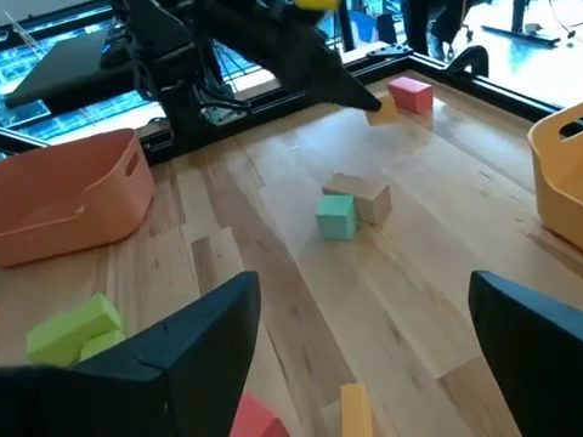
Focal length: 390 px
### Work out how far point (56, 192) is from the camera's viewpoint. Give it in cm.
Looks like 55.1 centimeters.

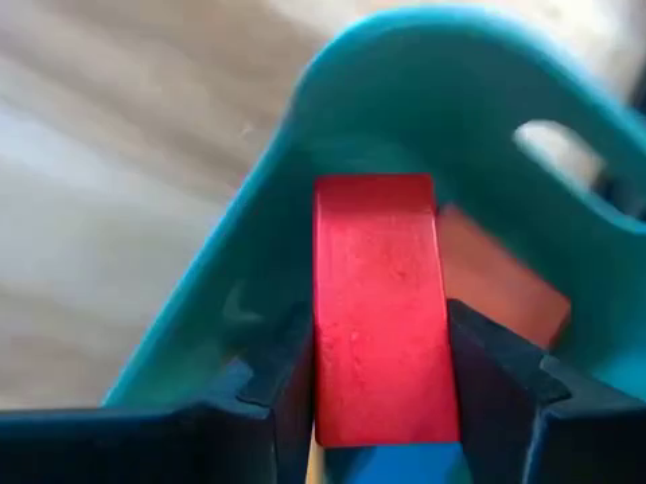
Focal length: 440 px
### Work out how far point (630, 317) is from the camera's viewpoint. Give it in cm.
Looks like 13.0 centimeters.

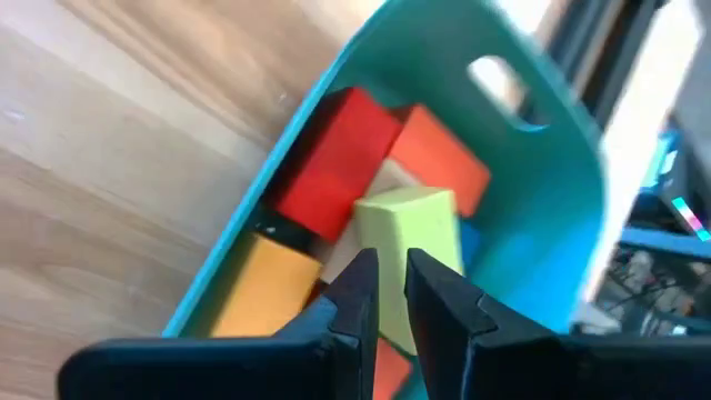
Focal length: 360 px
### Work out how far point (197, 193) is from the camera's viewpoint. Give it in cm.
Looks like 15.2 centimeters.

